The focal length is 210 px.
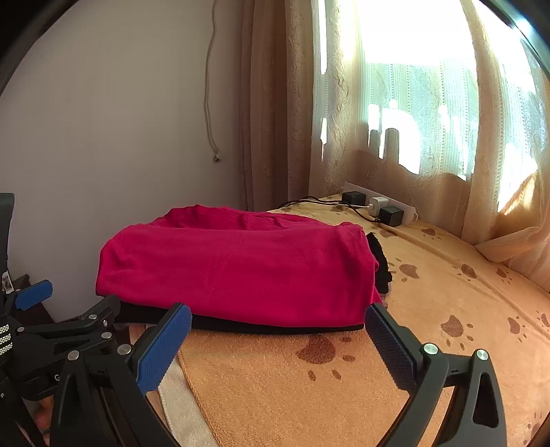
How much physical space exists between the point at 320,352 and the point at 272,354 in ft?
0.17

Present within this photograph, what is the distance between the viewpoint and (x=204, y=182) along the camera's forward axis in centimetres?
99.8

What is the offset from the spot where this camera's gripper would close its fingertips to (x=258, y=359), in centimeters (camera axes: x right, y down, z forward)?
(-2.2, 8.5, 6.7)

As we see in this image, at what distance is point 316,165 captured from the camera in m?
0.70

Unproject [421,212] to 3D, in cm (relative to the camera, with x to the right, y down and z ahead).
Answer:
(40.8, -8.6, 49.9)

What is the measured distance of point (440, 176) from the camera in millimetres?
421

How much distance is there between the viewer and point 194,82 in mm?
734

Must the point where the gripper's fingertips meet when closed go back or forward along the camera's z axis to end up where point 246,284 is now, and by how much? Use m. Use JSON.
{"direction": "forward", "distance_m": 0.103}

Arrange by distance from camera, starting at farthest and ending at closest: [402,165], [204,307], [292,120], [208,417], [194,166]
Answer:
[194,166], [292,120], [402,165], [204,307], [208,417]

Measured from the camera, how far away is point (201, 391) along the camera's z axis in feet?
0.51

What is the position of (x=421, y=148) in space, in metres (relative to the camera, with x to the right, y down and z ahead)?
(0.375, -0.246, 0.418)

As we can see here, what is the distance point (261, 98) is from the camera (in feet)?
2.47

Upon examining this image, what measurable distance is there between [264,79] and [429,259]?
0.89m

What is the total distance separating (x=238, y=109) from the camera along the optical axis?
0.90 metres

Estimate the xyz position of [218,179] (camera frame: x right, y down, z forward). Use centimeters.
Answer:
(-30.7, -32.7, 102.7)

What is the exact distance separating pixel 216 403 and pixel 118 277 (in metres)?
0.21

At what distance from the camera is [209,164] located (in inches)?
38.10

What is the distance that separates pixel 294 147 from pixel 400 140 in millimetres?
416

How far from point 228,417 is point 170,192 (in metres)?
1.01

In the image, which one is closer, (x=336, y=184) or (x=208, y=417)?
(x=208, y=417)

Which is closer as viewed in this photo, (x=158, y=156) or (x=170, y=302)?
(x=170, y=302)

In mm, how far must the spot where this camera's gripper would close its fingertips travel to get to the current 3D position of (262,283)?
108

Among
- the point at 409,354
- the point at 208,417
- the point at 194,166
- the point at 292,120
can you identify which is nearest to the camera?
the point at 409,354

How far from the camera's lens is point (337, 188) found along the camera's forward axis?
701mm

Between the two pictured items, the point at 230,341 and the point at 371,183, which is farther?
the point at 371,183

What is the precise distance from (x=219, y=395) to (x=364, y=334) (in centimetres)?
17.3

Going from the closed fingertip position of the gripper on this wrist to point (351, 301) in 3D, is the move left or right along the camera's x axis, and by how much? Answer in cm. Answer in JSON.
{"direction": "right", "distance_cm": 7.8}
